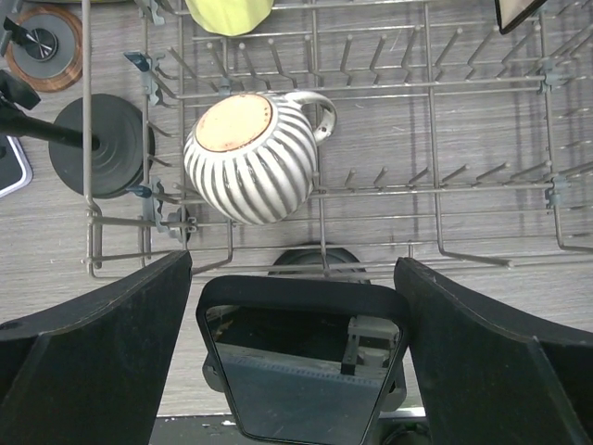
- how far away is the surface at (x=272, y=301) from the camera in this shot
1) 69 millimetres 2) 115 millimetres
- 2
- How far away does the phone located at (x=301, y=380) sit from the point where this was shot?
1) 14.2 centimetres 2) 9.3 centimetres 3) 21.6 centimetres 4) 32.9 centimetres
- 1
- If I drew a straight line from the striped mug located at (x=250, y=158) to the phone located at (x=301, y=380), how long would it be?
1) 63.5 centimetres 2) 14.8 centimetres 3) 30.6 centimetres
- 2
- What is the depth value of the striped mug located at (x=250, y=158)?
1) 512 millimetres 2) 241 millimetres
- 2
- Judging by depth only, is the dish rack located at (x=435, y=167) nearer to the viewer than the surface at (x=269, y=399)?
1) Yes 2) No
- 2
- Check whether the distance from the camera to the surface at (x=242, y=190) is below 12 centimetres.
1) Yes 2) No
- 2
